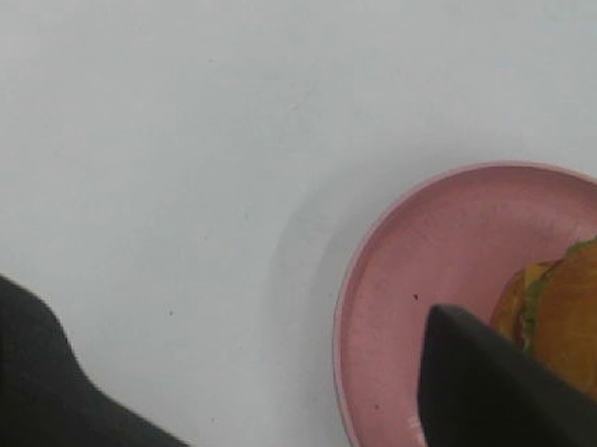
* **range to the plate @ [432, 275] from gripper tips:** 275 millimeters
